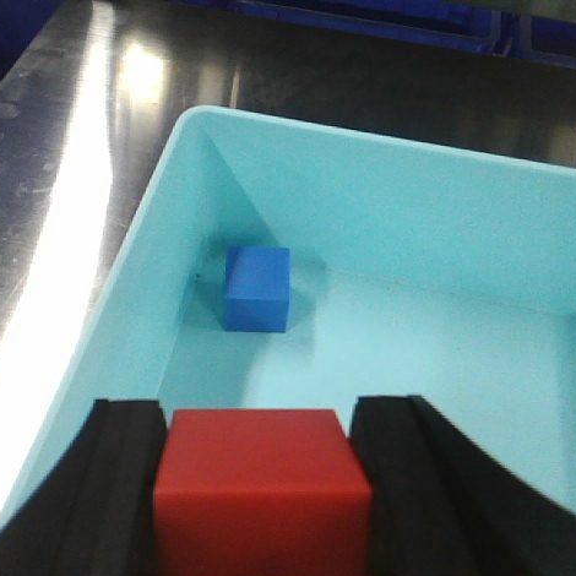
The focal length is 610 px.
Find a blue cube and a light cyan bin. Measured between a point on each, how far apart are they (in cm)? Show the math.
Blue cube: pixel (256, 288), depth: about 32.0 cm
Light cyan bin: pixel (452, 221), depth: about 32.3 cm
Gap across the image: about 11.0 cm
Depth gap = 32.3 - 32.0 = 0.3 cm
Total distance = sqrt(gap across the image^2 + depth gap^2) = sqrt(11.0^2 + 0.3^2) = 11.0 cm
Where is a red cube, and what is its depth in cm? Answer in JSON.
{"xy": [262, 492], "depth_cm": 9.1}
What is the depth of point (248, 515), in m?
0.092
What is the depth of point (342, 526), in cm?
9.3
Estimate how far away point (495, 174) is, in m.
0.295
